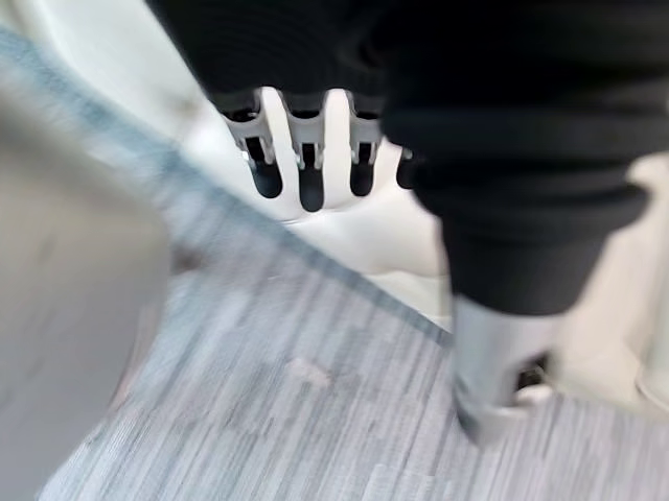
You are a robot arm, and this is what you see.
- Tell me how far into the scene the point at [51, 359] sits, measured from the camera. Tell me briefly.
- In this image, the depth of the point at [51, 359] is roughly 0.222 metres.
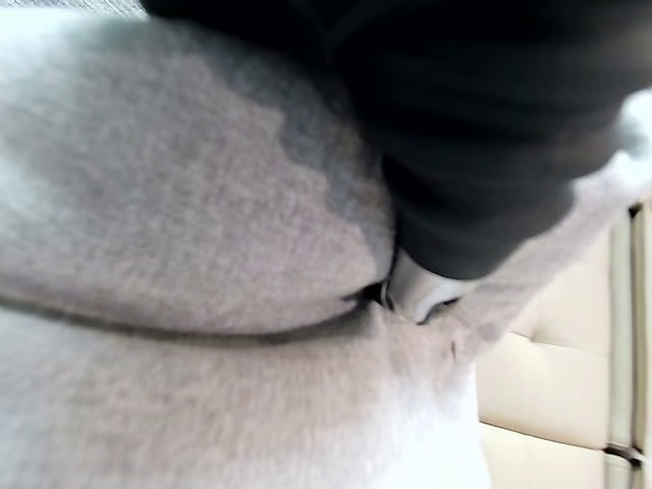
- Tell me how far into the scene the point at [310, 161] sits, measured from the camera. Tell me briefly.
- In this image, the depth of the point at [310, 161] is roughly 0.069 metres.
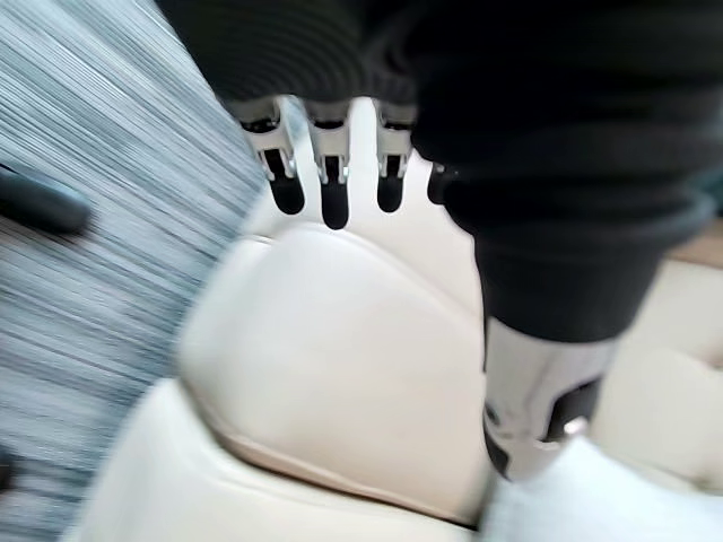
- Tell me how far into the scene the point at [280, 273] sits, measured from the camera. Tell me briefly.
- In this image, the depth of the point at [280, 273] is roughly 0.294 metres.
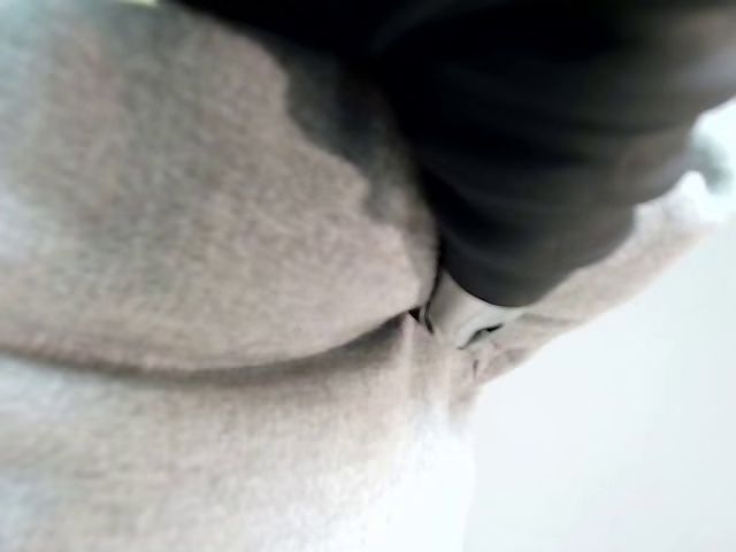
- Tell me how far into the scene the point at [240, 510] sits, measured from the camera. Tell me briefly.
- In this image, the depth of the point at [240, 510] is roughly 0.079 metres.
